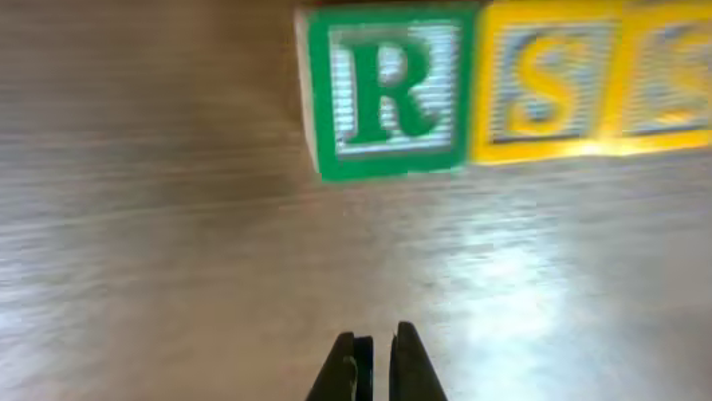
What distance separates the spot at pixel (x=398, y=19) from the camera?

3.1 inches.

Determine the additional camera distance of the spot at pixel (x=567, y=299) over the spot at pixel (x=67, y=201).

1.7 inches.

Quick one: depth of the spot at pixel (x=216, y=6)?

3.9 inches.

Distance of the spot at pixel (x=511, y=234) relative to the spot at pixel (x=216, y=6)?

4.2 inches.

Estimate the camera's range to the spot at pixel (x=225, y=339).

5.3 inches.

